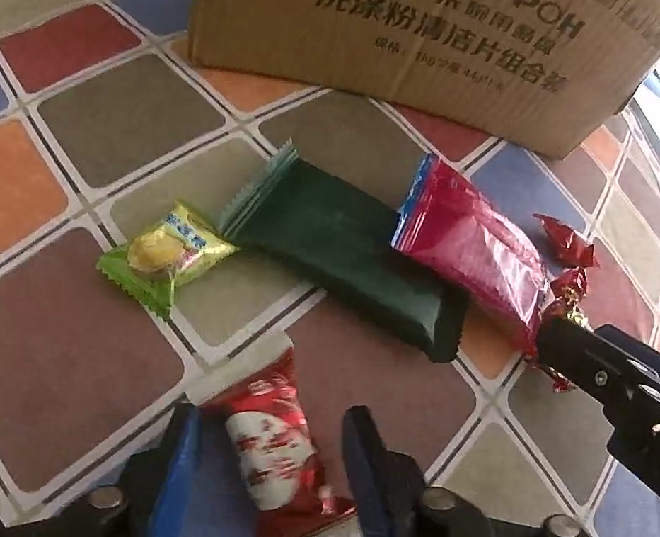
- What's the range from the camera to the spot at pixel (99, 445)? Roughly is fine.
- The camera is 106 millimetres from the spot at pixel (99, 445).
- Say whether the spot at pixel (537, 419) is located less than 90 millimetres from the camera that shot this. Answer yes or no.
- No
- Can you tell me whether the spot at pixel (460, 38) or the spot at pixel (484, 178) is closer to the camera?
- The spot at pixel (460, 38) is closer to the camera.
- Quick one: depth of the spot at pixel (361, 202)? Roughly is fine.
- 165 millimetres, roughly.
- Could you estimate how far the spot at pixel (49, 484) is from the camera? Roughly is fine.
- Its depth is about 95 millimetres.
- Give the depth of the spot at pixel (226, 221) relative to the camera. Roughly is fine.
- Around 143 millimetres.
